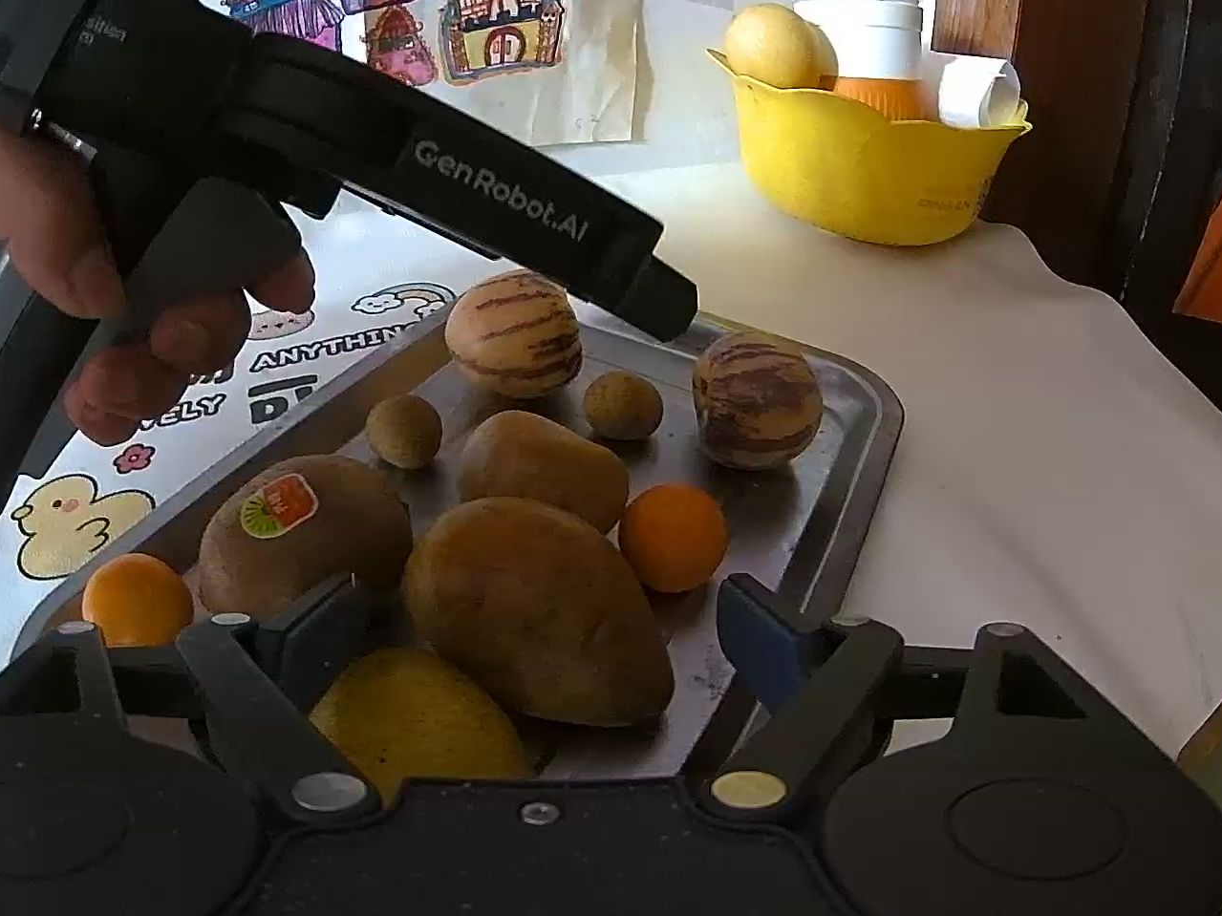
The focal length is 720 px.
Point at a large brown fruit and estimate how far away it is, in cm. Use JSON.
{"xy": [519, 589], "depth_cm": 15.8}
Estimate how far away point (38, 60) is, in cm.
8.6
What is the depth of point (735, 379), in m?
0.234
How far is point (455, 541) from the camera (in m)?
0.168
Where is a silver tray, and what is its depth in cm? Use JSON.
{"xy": [800, 521], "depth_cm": 23.3}
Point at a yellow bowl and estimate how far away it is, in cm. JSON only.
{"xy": [826, 159], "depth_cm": 36.3}
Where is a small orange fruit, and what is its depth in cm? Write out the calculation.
Location: (673, 533)
Edges: (645, 490), (704, 583)
Size in pixels = √((704 - 645)² + (583 - 490)²) = 110 px
Physical size ≈ 3.3 cm
Depth = focal length × physical size / size in pixels = 720 × 3.3 / 110 = 21.6 cm
